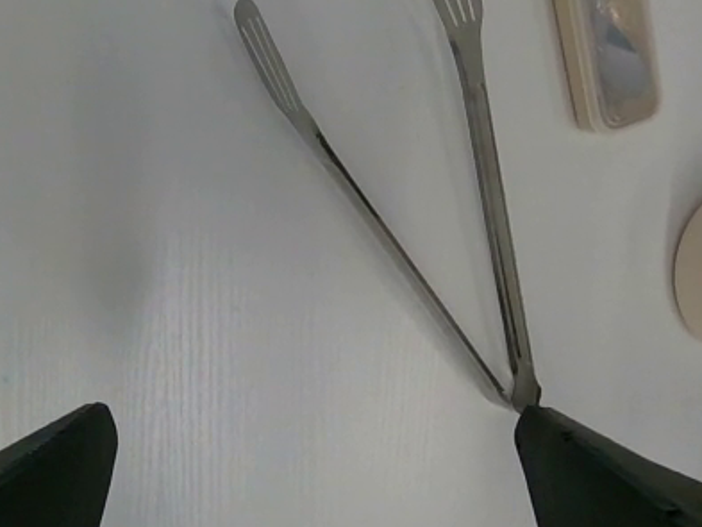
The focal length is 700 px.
Camera distance of the surface at (620, 138), in cm? No need to be exact. 44cm.
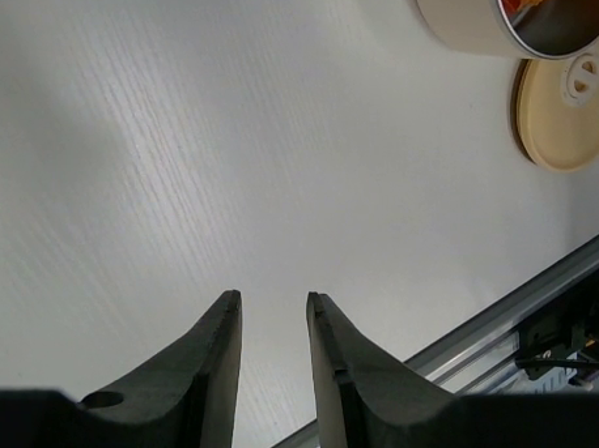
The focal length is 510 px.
Camera distance of the surface at (79, 24), in cm? No need to be exact. 22cm.
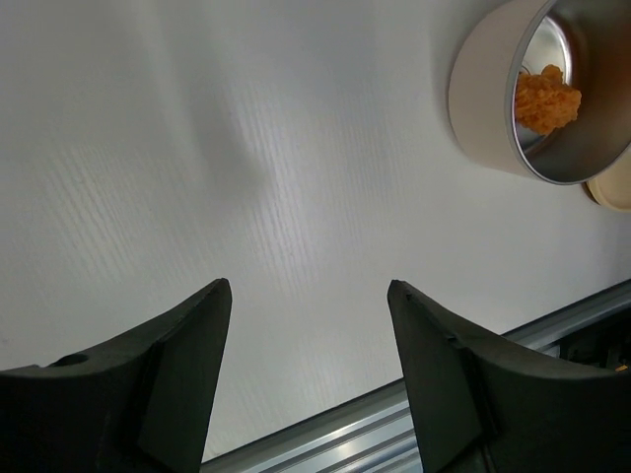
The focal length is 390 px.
Camera distance of the surface at (524, 255), in cm? No need to be exact. 34cm.
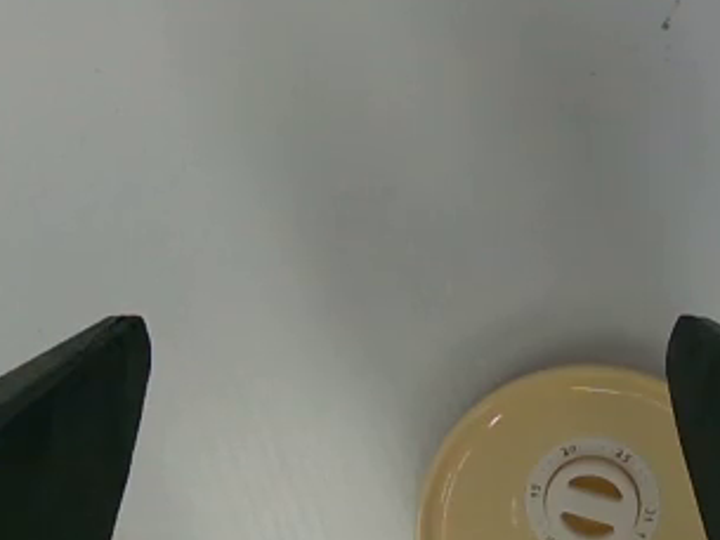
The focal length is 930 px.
Camera distance of the surface at (41, 140), in cm? No need to be exact. 35cm.
